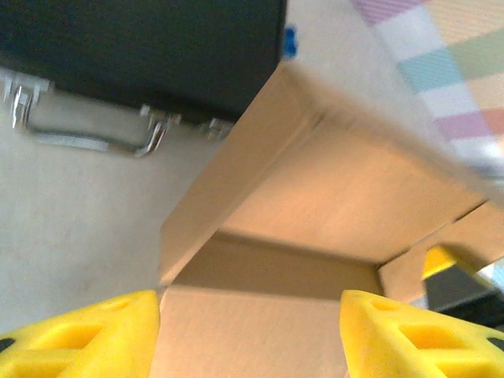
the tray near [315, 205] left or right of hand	right
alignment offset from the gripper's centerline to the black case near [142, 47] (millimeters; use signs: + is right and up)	[-73, 68]
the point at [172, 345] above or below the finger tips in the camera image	below
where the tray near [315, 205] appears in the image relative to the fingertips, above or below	above
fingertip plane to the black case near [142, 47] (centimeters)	16.7
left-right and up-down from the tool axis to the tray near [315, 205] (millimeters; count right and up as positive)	[56, -53]
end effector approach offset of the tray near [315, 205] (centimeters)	15.9
